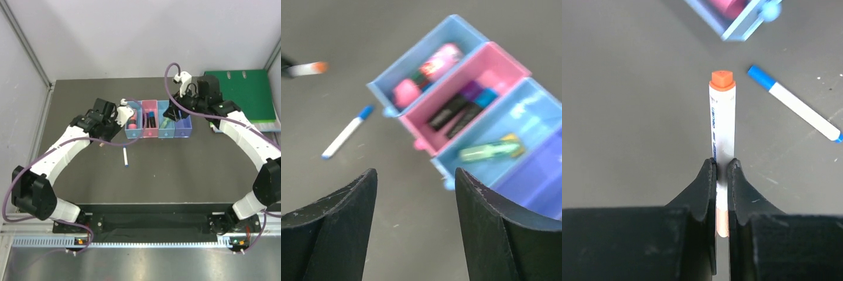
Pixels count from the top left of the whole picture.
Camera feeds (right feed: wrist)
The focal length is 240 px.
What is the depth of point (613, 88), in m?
0.308
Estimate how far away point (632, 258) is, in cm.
3.0
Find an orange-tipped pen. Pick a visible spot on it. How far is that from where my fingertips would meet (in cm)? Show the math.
Where the fingertips would meet: pixel (723, 165), depth ≈ 14.9 cm
Orange-tipped pen: pixel (723, 116), depth ≈ 11.9 cm
Forward = object depth − fingertip depth = 11.9 − 14.9 = -3.0 cm
Right of the fingertips ≈ 0.0 cm
Down from the fingertips ≈ -2.8 cm
Distance = √(forward² + right² + down²) = √((-3.0)² + 0.0² + (-2.8)²) = 4.1 cm
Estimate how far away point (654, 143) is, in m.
0.318
